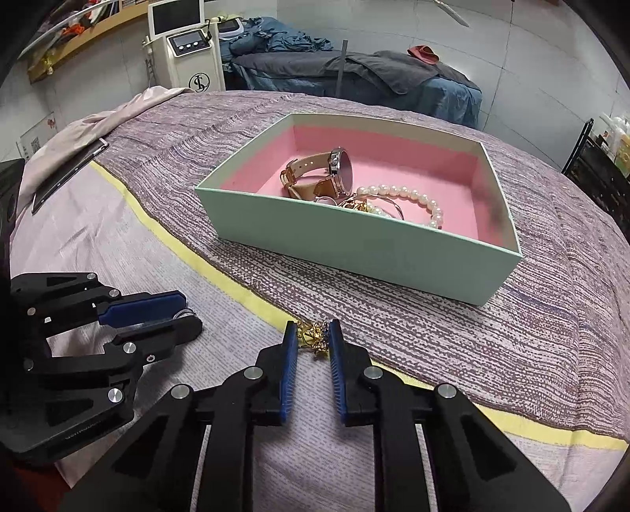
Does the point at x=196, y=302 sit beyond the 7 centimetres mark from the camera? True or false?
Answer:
True
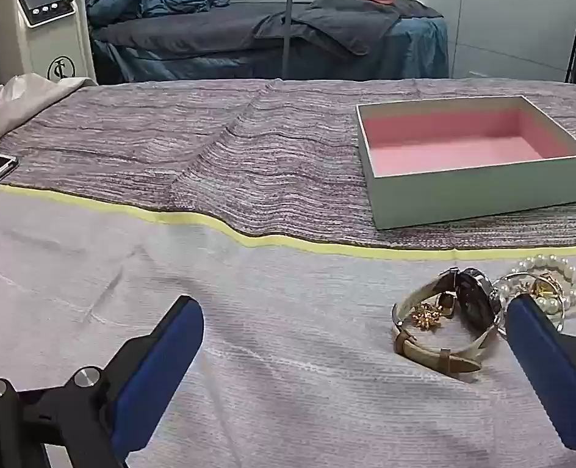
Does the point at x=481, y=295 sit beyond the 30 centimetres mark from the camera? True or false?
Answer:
False
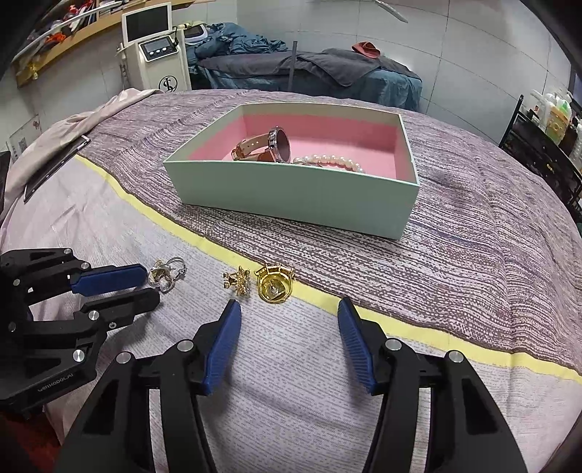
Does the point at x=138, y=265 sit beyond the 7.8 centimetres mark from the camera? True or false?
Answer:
True
